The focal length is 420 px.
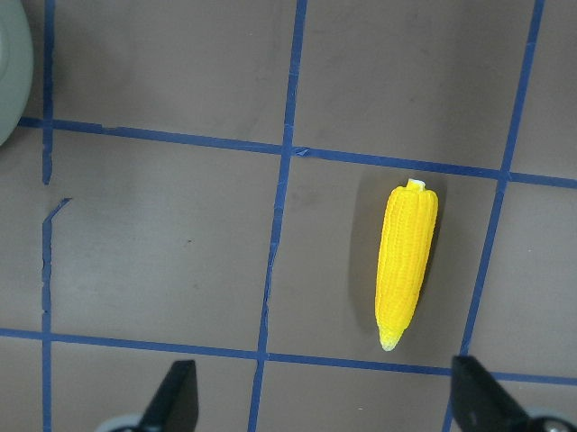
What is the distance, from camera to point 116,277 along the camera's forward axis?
1.518 ft

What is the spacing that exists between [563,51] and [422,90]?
15.1 centimetres

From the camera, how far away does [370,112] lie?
17.11 inches

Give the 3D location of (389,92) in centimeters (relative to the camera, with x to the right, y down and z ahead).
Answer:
(10.1, -12.7, 43.1)

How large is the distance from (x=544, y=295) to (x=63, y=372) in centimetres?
56.4

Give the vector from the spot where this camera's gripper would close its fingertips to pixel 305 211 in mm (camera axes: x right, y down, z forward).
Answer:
(4, -62, 294)

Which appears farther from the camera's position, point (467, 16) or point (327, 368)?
point (327, 368)

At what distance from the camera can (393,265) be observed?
0.427 meters

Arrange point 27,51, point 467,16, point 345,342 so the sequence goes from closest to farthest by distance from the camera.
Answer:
point 27,51
point 467,16
point 345,342

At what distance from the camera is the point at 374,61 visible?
42.4 centimetres

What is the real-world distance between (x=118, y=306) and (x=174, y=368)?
0.368 m

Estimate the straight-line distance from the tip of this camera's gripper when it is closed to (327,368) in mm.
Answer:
357

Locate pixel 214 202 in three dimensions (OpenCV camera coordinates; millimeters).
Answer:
(-82, -14, 449)

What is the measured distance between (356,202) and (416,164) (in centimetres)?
7.5

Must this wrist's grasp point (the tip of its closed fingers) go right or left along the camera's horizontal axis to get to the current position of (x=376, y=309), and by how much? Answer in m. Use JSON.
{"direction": "right", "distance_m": 0.081}

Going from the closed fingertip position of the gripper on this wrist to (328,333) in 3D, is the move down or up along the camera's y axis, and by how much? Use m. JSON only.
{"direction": "down", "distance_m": 0.078}

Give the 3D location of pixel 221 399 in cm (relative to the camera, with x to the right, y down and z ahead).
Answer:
(-8.2, 21.8, 49.8)

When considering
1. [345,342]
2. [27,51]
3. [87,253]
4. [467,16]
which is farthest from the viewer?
[345,342]

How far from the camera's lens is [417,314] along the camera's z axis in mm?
483

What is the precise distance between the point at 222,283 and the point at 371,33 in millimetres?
306

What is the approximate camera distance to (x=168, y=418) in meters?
0.112

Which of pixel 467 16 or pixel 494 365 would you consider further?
pixel 494 365

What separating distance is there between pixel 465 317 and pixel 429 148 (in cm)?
20.2

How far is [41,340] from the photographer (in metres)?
0.476

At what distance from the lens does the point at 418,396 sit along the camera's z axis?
19.90 inches

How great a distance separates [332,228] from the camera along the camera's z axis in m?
0.459

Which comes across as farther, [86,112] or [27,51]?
[86,112]
